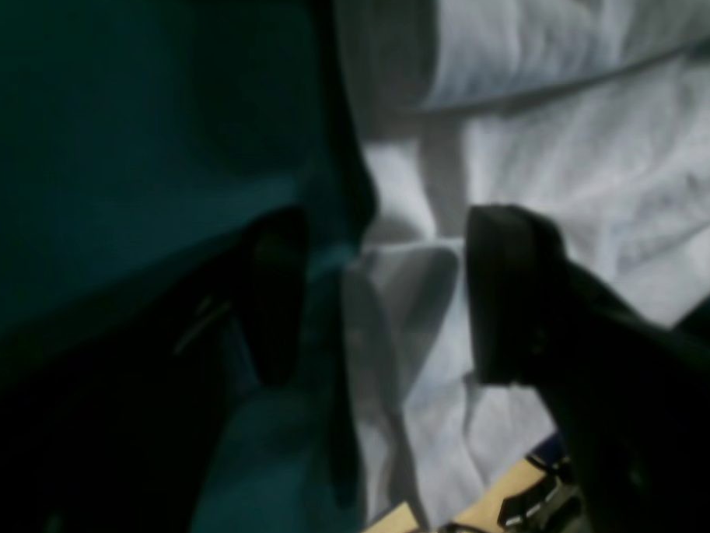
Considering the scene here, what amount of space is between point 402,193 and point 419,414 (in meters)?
0.067

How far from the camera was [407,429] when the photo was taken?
0.125 meters

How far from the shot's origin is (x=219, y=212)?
0.103 m

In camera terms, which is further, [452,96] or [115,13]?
[452,96]

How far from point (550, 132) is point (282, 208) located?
113mm

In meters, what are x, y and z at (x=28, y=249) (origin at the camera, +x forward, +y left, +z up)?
(0.087, 0.062, 0.003)

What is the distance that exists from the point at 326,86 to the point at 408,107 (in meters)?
0.023

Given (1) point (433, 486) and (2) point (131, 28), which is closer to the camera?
(2) point (131, 28)

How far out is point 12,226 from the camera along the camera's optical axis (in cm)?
8.5

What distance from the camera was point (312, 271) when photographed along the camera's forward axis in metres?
0.118

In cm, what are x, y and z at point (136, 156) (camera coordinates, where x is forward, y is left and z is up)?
(9.2, 4.4, 2.3)

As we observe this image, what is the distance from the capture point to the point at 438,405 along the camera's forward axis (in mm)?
131

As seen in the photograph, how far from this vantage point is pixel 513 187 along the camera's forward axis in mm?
154

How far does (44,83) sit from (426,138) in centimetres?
8.9

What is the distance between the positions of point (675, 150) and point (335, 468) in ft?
0.766

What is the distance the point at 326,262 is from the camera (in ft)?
0.391

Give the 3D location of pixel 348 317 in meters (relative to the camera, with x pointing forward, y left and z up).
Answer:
(0.122, 0.001, -0.015)

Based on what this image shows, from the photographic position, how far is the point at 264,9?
9.6 centimetres

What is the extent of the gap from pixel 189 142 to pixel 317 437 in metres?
0.091

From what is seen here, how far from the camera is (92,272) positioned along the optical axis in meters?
0.094
